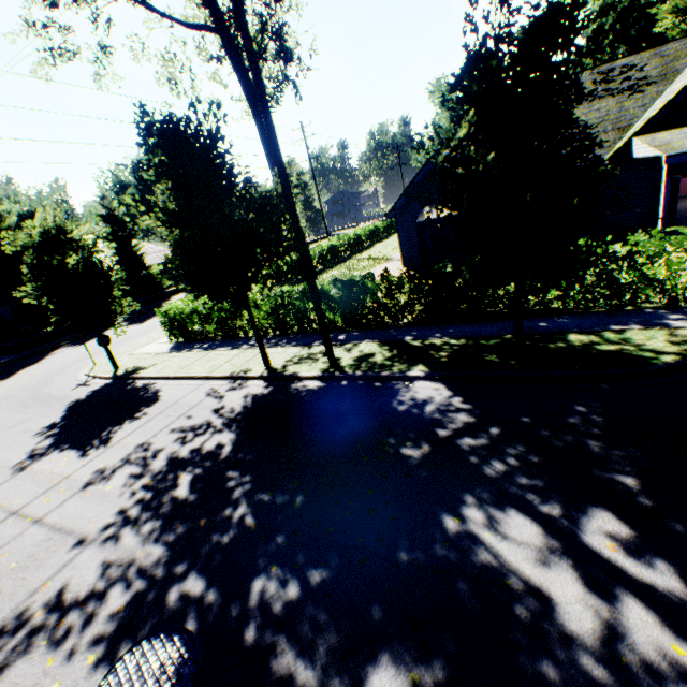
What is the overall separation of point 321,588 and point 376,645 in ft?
2.84

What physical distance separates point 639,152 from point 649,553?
53.4ft

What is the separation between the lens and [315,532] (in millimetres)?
4746

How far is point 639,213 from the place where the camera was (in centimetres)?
1554

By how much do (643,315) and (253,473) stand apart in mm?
9526

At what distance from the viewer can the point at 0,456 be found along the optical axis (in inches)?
367

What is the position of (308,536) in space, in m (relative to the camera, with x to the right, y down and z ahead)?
(-0.48, 2.65, 4.72)

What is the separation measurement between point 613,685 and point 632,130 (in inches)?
774

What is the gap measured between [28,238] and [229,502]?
13.0 metres

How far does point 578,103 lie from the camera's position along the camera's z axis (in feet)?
15.9

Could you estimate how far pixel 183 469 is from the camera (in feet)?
22.5

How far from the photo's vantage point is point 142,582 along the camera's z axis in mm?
4641

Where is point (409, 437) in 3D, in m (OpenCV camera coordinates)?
(1.19, 1.69, 6.19)

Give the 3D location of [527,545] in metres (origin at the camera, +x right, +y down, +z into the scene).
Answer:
(2.11, 2.32, 3.93)

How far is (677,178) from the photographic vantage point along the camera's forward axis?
13789 millimetres

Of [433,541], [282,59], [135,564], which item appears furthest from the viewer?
[282,59]

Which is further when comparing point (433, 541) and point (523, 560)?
point (433, 541)

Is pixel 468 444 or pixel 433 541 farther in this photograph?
pixel 468 444

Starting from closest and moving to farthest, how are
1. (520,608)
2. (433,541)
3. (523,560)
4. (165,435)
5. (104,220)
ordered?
(520,608) → (523,560) → (433,541) → (165,435) → (104,220)

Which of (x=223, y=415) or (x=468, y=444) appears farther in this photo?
(x=223, y=415)

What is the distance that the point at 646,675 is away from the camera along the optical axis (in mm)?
2770

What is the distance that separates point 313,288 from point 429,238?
11.9 m

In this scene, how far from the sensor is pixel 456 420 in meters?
6.34
